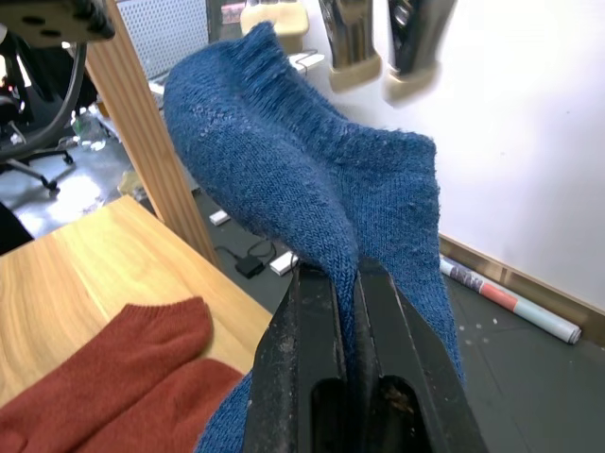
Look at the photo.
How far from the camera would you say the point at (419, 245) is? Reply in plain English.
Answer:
In camera coordinates, the point at (419, 245) has a depth of 11.7 centimeters.
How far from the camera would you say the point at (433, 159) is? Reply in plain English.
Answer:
In camera coordinates, the point at (433, 159) has a depth of 12.6 centimeters.
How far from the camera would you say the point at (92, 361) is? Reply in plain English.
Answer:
In camera coordinates, the point at (92, 361) has a depth of 28.9 centimeters.
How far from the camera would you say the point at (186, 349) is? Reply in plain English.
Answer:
In camera coordinates, the point at (186, 349) has a depth of 28.6 centimeters.
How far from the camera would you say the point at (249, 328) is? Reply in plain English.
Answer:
In camera coordinates, the point at (249, 328) has a depth of 30.0 centimeters.
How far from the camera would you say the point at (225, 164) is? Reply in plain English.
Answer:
In camera coordinates, the point at (225, 164) has a depth of 10.0 centimeters.
